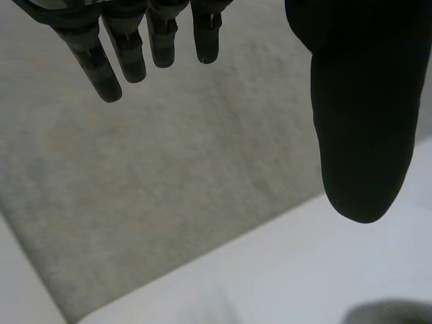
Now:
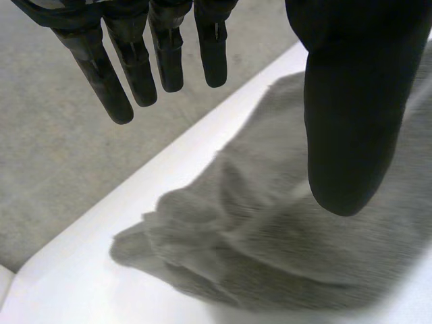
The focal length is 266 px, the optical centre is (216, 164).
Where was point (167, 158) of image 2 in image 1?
[234, 254]
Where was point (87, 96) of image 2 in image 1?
[178, 180]
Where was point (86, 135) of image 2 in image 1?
[168, 214]
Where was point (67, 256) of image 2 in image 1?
out of view
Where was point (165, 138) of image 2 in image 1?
[234, 230]
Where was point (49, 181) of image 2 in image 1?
[125, 248]
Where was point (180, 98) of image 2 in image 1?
[258, 196]
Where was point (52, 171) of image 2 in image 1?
[130, 240]
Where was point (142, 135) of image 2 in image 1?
[215, 223]
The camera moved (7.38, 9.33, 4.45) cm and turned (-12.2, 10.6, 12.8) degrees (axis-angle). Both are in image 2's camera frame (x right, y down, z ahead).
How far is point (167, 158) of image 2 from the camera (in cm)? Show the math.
Match in image 1: (234, 254)
Lens distortion: small
Corrected for the turn = (234, 254) rotated by (12.2, -10.6, -12.8) degrees = (198, 194)
Shift in y = 194 − 158 = 36 px
Pixels from centre = 194 − 164 = 30 px
Depth = (focal length × move down − pixels from centre × move ahead) / shift = (266 × 9.33 − 30 × 4.45) / 36 = (2481.78 − 133.5) / 36 = 2348.28 / 36 = 65.2 cm
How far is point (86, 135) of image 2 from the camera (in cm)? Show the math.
Match in image 1: (168, 214)
Lens distortion: small
Corrected for the turn = (168, 214) rotated by (12.2, -10.6, -12.8) degrees = (123, 173)
Shift in y = 173 − 135 = 38 px
Pixels from centre = 173 − 164 = 9 px
Depth = (focal length × move down − pixels from centre × move ahead) / shift = (266 × 9.33 − 9 × 4.45) / 38 = (2481.78 − 40.05) / 38 = 2441.73 / 38 = 64.3 cm
